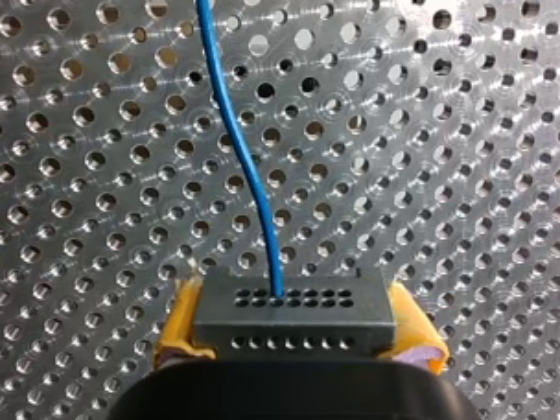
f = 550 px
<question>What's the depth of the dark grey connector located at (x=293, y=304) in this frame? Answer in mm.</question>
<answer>115mm</answer>
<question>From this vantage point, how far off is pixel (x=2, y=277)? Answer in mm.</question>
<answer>267mm</answer>
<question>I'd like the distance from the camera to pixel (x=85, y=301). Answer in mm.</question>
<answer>275mm</answer>
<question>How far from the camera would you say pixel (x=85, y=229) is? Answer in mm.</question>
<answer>263mm</answer>
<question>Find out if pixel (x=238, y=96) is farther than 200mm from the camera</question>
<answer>yep</answer>
